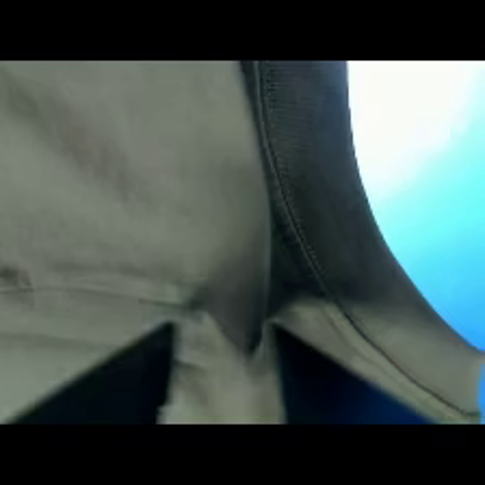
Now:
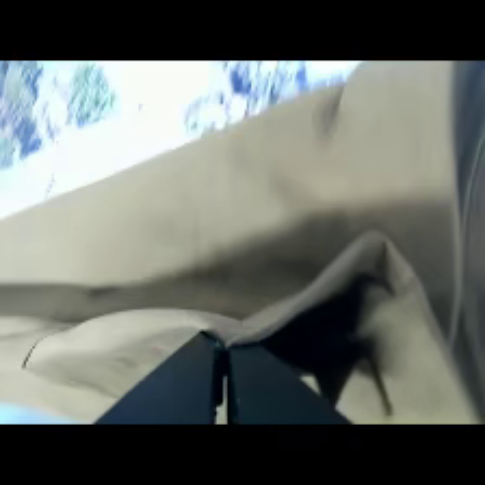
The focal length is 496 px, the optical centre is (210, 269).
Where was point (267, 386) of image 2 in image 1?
on the gripper
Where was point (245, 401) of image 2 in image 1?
on the gripper
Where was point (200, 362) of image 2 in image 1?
on the gripper
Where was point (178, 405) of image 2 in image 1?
on the gripper
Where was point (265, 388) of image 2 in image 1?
on the gripper
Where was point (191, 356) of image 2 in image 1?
on the gripper
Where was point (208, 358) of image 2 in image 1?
on the gripper
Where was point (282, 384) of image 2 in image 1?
on the gripper
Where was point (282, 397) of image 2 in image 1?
on the gripper
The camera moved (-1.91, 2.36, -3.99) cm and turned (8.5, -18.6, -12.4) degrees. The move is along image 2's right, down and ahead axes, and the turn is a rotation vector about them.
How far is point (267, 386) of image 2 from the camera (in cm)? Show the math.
Match in image 1: it moves with the camera, so can't triangulate
Depth ≈ 11.6 cm
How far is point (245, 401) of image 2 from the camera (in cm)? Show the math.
Match in image 1: it moves with the camera, so can't triangulate
Depth ≈ 11.4 cm
